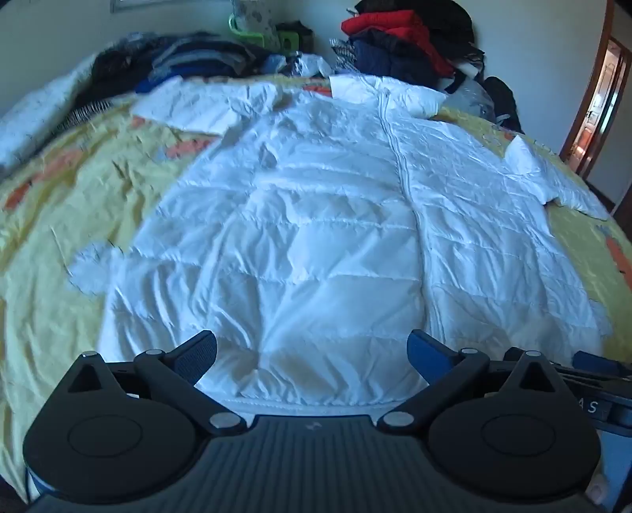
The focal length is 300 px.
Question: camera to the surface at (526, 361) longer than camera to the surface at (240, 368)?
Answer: Nope

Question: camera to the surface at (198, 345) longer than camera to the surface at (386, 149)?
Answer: Nope

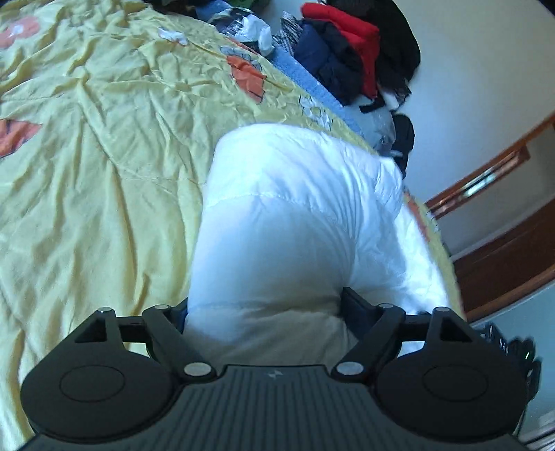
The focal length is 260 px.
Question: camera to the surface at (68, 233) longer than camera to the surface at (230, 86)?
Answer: Nope

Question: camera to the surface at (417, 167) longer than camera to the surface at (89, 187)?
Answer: Yep

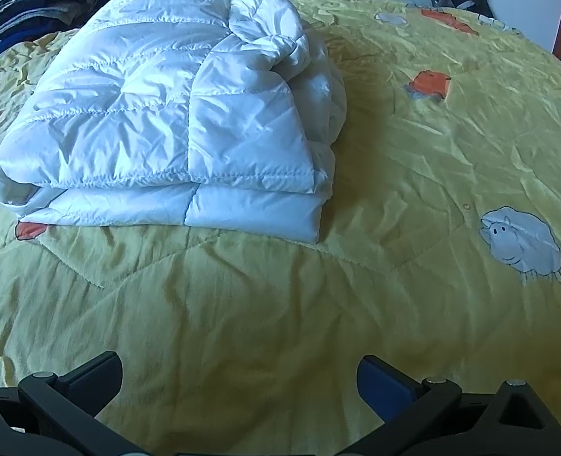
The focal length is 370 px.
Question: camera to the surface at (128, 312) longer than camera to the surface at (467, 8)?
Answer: Nope

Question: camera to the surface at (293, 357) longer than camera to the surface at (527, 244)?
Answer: Nope

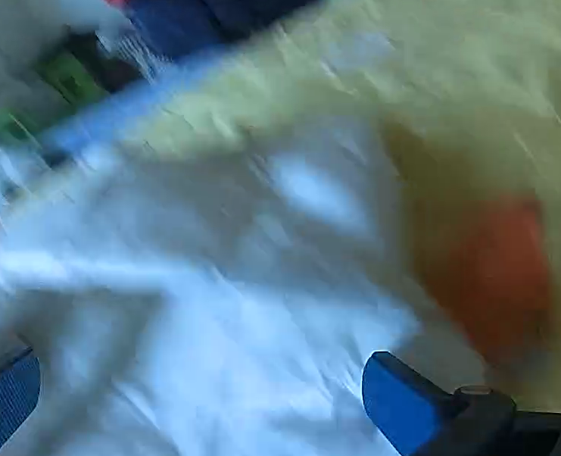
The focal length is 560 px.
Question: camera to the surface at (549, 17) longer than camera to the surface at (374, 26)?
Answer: Nope

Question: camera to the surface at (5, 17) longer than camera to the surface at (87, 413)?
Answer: Yep

